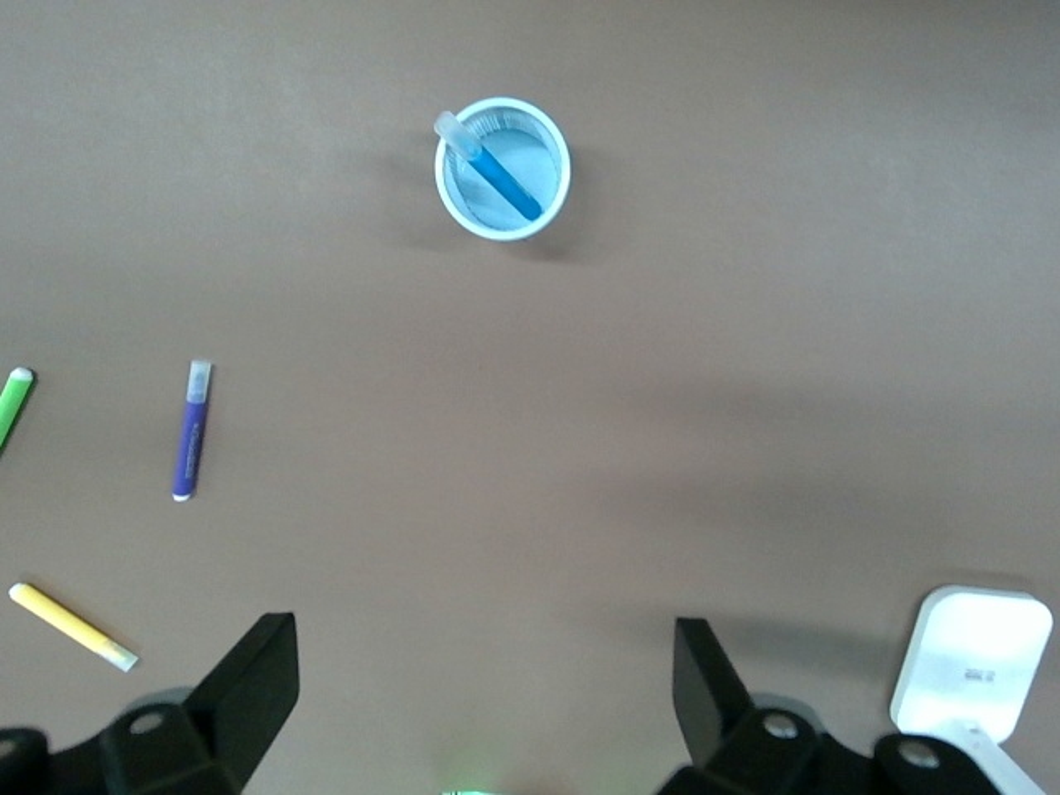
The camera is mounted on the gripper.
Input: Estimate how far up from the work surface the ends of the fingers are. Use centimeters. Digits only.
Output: 40.1
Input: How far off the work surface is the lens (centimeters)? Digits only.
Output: 54.5
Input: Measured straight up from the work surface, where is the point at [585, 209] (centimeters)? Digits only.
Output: 0.0
